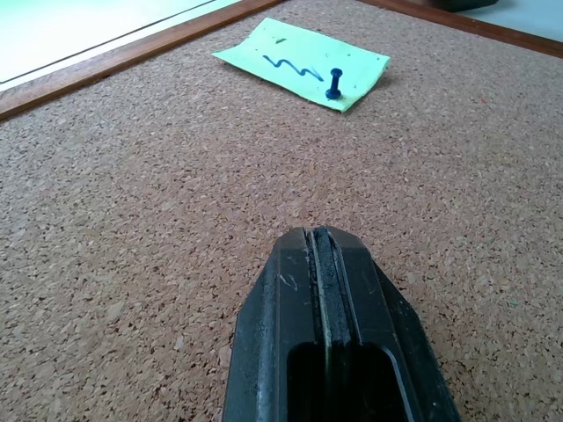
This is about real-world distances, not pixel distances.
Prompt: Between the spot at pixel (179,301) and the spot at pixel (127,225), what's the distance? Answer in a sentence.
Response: A straight line from the spot at pixel (179,301) to the spot at pixel (127,225) would be 35 mm long.

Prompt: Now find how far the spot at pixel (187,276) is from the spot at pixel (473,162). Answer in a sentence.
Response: A straight line from the spot at pixel (473,162) to the spot at pixel (187,276) would be 120 mm long.

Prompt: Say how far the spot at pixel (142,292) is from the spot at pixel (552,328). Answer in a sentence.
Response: As the crow flies, the spot at pixel (142,292) to the spot at pixel (552,328) is 116 mm.

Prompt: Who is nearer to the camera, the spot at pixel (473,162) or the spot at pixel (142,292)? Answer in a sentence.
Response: Comparing the spot at pixel (473,162) with the spot at pixel (142,292), the nearer to the camera is the spot at pixel (142,292).

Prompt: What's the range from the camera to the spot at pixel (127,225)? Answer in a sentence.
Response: The depth at the spot at pixel (127,225) is 115 mm.

